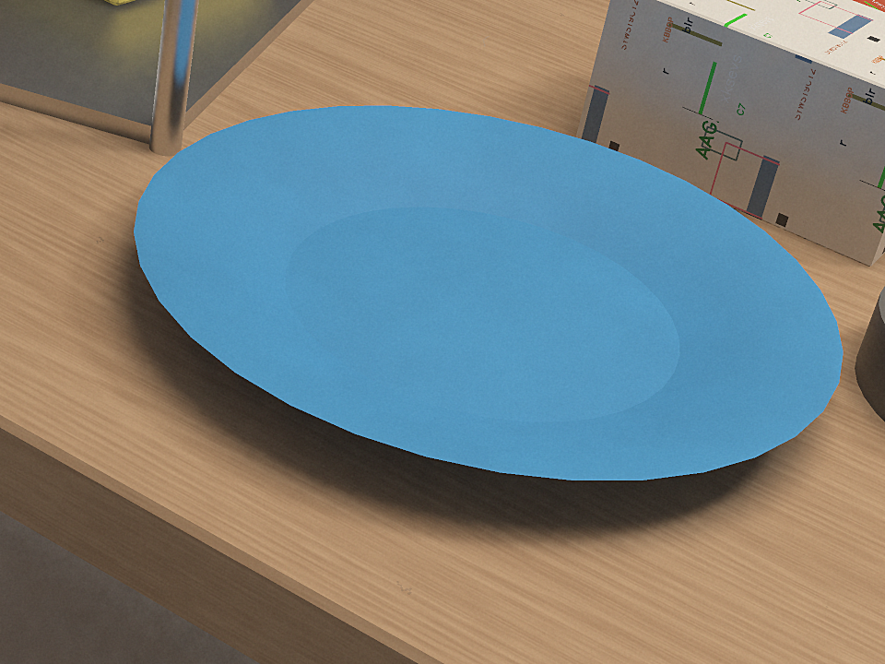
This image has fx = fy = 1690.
From the viewpoint of this photo, the plate at [488, 292] is 21 inches away.
The surface at [856, 372] and the plate at [488, 292] are 5 inches apart.
The surface at [426, 263] is at a depth of 21 inches.
Of the surface at [856, 372] and the surface at [874, 2], the one with the larger depth is the surface at [874, 2].
In this image, the depth of the surface at [843, 99] is roughly 23 inches.
Comparing the surface at [869, 0] and the surface at [490, 370], the more distant object is the surface at [869, 0].
From the surface at [426, 263] to the surface at [843, 99] it is 6 inches.
Measured from the camera, the surface at [461, 473] is 18 inches away.
